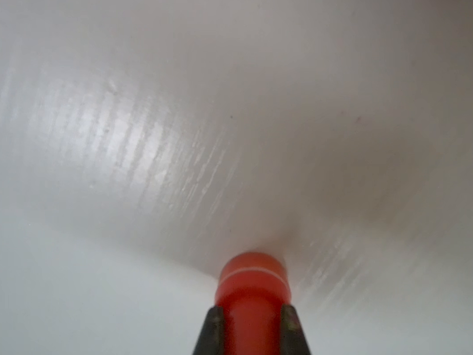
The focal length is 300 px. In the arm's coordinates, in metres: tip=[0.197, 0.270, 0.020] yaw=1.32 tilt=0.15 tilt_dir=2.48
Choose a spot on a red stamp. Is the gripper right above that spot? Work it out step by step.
Red stamp: at (251, 288)
Where the gripper would land: (250, 284)
Error right in the picture: about 0.000 m
Error up in the picture: about 0.013 m
Picture right, in the arm's axes = (cos(yaw), sin(yaw)) = (cos(1.32), sin(1.32)) = (0.248, 0.969)
Picture up, in the arm's axes = (-sin(yaw), cos(yaw)) = (-0.969, 0.248)
Move = error right * picture right + error up * picture up = 0.000 * (0.248, 0.969) + 0.013 * (-0.969, 0.248) = (-0.013, 0.003) m
Target = tip + move = (0.197, 0.270) + (-0.013, 0.003) = (0.184, 0.273) m
Distance to move = sqrt((-0.013)^2 + 0.003^2) = 0.013 m
Lined up (within 0.02 m)? 0.013 < 0.02, so yes
